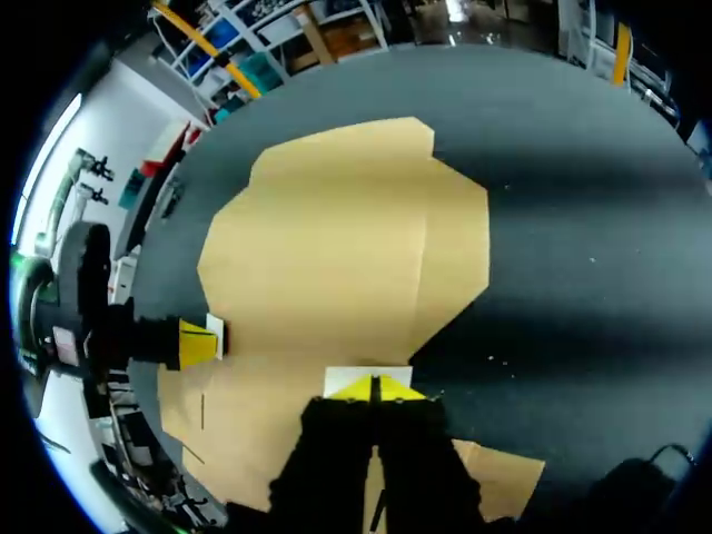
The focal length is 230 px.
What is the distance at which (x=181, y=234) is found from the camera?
0.867 feet

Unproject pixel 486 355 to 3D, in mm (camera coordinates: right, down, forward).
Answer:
(59, 36, 106)

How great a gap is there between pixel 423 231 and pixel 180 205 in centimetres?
43.9

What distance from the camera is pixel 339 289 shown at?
5.60 inches

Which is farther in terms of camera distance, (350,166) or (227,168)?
(227,168)

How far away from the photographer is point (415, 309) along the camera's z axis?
0.407 feet

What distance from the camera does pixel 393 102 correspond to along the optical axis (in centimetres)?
17.6

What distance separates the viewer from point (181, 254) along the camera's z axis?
0.807 ft

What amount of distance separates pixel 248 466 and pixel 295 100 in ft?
1.453

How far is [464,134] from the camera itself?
14.2cm

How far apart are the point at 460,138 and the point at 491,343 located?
0.145 m

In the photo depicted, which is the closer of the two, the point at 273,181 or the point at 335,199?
the point at 335,199

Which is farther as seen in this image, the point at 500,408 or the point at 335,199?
the point at 335,199

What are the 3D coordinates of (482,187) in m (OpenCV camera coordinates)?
(0.070, -0.062, 0.127)

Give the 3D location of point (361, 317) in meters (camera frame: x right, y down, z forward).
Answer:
(-0.006, 0.019, 0.134)

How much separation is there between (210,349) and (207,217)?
0.183 meters

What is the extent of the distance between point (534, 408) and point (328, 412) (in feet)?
0.347

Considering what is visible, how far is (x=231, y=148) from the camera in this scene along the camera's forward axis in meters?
0.275

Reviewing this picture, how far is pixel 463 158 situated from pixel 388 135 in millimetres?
65

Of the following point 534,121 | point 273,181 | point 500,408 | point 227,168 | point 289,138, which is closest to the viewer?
point 500,408

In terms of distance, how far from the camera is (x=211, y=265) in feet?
0.644

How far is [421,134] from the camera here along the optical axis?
0.493ft

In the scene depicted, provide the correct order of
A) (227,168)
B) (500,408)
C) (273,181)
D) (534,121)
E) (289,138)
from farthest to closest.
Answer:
(227,168)
(289,138)
(273,181)
(534,121)
(500,408)
